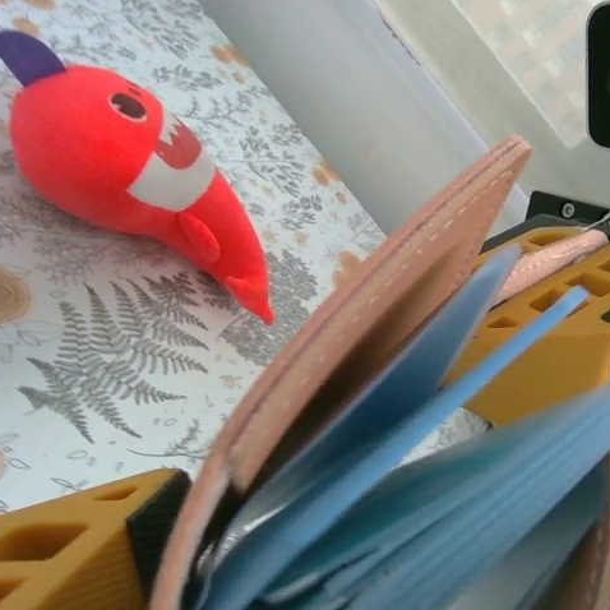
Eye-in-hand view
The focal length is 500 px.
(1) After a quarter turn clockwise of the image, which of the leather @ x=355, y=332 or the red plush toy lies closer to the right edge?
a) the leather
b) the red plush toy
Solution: b
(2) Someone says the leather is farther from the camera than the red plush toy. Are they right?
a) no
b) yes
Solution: a
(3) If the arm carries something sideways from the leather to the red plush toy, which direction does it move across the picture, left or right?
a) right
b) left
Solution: b
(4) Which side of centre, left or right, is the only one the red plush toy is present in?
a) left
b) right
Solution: a
